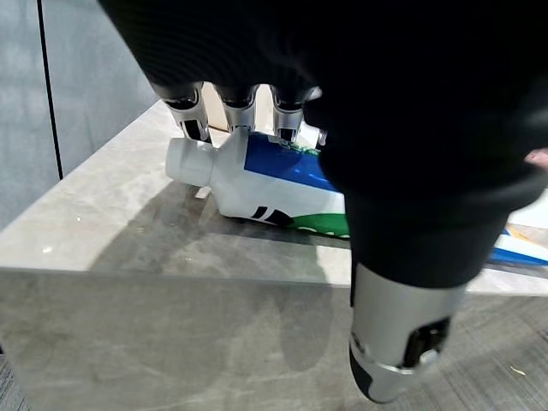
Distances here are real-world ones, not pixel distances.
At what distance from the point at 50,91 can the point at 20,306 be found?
0.516 metres

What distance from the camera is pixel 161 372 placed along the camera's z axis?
0.430ft

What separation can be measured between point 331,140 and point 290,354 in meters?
0.124

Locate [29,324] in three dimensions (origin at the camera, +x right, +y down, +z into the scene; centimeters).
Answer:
(-9.3, 3.9, 10.0)

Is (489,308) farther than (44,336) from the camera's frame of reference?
Yes

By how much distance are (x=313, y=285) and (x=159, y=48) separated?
0.098m

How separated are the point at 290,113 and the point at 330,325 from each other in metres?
0.116

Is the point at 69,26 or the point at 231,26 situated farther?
the point at 69,26

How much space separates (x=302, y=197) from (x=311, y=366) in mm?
99

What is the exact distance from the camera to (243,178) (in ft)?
0.425

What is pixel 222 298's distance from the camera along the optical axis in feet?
0.368

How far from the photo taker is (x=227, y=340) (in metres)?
0.128

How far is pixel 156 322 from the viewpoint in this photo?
0.368ft

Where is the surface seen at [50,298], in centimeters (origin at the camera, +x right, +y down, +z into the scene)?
(-8.2, 2.8, 9.6)

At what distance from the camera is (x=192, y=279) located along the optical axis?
103mm

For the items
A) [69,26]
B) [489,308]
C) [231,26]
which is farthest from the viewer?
[69,26]

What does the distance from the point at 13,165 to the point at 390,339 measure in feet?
2.200

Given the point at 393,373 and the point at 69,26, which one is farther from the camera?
the point at 69,26

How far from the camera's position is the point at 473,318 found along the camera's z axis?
0.164m

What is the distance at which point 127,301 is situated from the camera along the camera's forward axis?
104mm

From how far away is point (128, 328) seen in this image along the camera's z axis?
4.38 inches

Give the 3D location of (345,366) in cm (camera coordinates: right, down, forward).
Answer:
(4.0, 9.0, 16.7)

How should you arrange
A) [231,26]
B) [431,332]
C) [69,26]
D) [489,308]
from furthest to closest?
1. [69,26]
2. [489,308]
3. [431,332]
4. [231,26]
